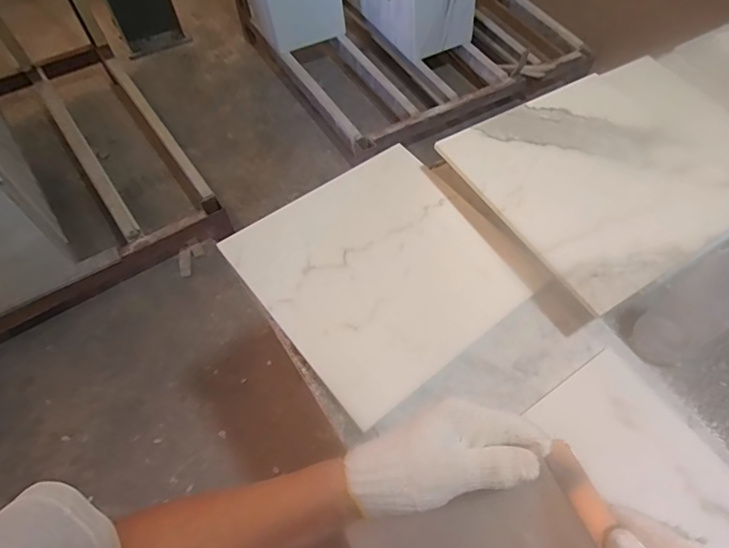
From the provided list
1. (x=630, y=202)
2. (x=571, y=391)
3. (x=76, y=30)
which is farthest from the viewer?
(x=76, y=30)

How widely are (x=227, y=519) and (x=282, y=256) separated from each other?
1.067 ft

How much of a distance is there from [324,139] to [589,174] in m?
1.36

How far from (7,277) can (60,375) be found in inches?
11.82

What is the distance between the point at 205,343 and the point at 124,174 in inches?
25.14

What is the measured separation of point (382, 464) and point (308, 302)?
0.922 feet

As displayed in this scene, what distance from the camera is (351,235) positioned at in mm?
587

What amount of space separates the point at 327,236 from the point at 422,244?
0.12 metres

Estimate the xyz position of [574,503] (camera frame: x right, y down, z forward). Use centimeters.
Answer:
(12.8, 13.9, 25.6)

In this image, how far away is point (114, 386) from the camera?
1304 mm

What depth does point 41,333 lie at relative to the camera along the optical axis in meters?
1.38

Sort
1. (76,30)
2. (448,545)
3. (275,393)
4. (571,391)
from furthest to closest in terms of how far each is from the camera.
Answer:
(76,30) → (275,393) → (571,391) → (448,545)

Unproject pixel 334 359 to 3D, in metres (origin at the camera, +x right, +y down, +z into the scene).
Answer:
(-0.033, 0.098, 0.506)

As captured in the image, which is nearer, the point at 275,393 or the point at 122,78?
the point at 275,393

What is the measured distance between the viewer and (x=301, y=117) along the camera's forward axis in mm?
1832

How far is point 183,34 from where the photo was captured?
1.96 metres

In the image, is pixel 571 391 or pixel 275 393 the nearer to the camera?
pixel 571 391

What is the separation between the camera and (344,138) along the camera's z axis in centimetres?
160.8

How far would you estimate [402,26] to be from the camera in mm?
1746

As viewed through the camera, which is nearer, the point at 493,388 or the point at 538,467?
the point at 538,467

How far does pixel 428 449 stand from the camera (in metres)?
0.28

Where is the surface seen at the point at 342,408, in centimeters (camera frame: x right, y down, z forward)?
(-2.2, 14.7, 48.5)

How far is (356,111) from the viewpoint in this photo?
6.355ft
